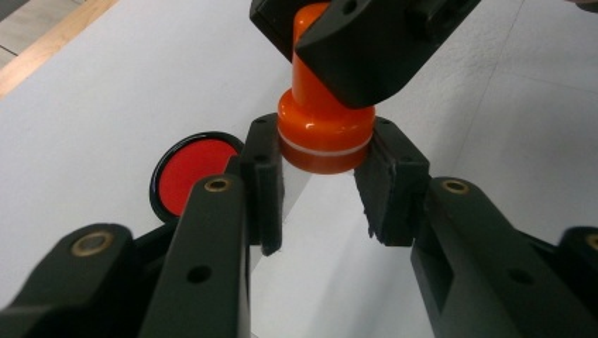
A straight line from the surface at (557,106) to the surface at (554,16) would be 0.09 metres long.
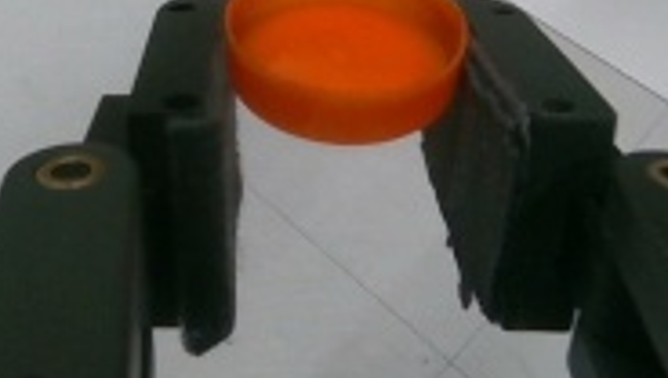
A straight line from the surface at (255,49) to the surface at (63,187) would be 0.04 metres long.
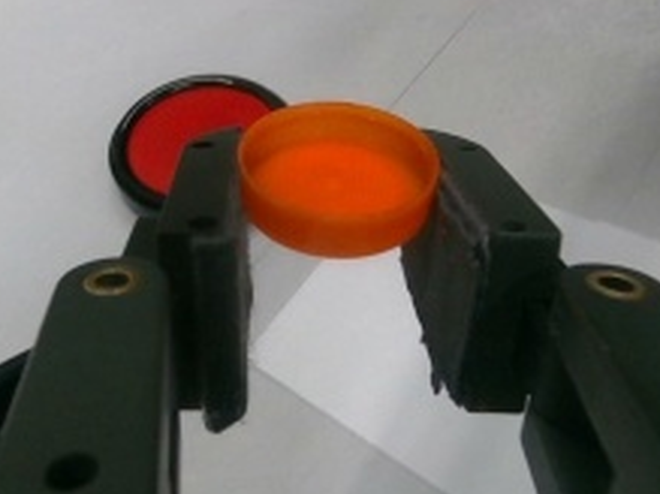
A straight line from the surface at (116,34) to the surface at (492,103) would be 0.17 metres long.
